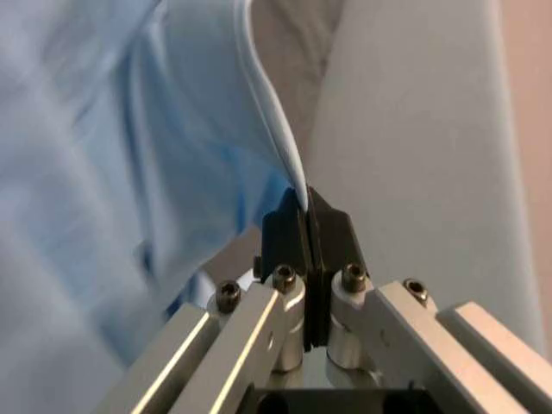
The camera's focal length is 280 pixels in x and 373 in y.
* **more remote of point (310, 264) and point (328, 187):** Point (328, 187)
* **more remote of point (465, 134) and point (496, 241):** Point (465, 134)
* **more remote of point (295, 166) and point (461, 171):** Point (461, 171)
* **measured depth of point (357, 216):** 43.1 centimetres
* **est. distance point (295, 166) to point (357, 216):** 33.2 centimetres
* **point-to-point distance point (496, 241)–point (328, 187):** 23.4 centimetres
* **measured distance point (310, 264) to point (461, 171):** 41.3 centimetres
